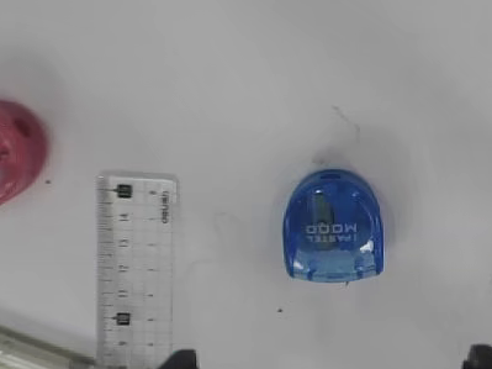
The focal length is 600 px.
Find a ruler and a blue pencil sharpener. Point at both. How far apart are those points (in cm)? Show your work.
Ruler: pixel (137, 203), depth ≈ 23.1 cm
Blue pencil sharpener: pixel (332, 217), depth ≈ 21.2 cm
Difference across the image ≈ 7.5 cm
Depth difference = 23.1 − 21.2 = 1.9 cm
Distance = √(difference across the image² + depth difference²) = √(7.5² + 1.9²) = 7.7 cm
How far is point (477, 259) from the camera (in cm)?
23.4
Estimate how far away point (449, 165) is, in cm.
22.4
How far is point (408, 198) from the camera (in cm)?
22.8
